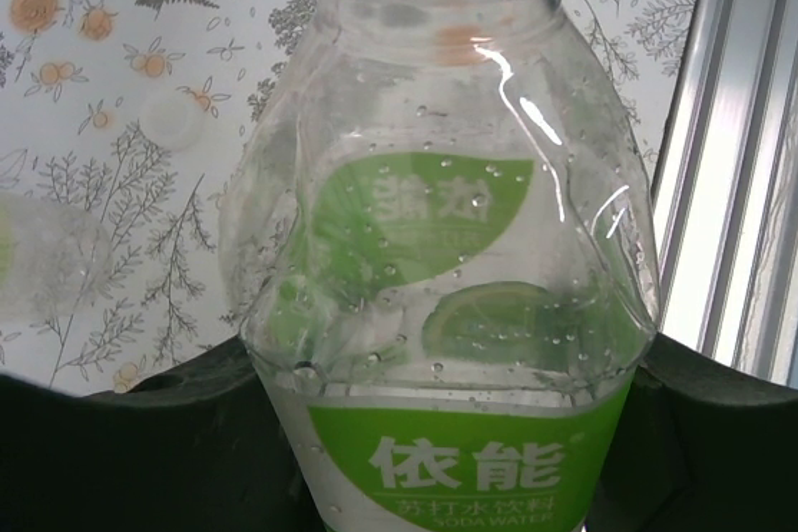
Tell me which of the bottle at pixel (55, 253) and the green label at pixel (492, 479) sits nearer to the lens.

The green label.

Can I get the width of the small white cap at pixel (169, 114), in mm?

37 mm.

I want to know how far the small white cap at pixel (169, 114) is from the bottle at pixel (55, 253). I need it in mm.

98 mm.

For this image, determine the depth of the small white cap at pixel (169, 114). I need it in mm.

316 mm.

